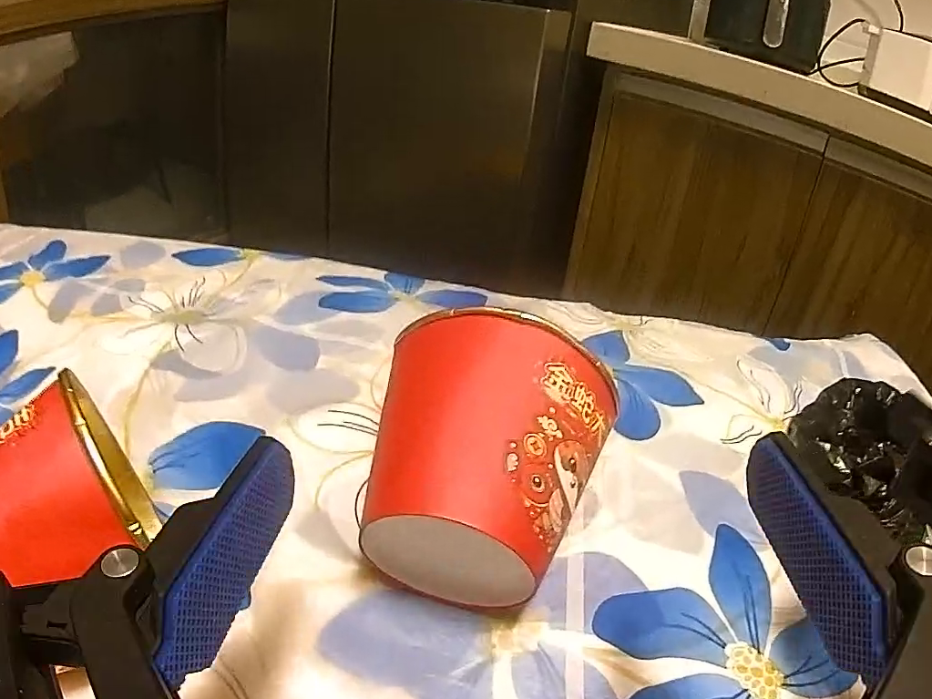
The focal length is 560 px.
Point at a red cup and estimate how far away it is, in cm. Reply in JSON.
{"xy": [500, 412], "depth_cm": 16.0}
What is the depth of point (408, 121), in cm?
76.4
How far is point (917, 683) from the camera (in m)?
0.042
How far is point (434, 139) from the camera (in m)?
0.753
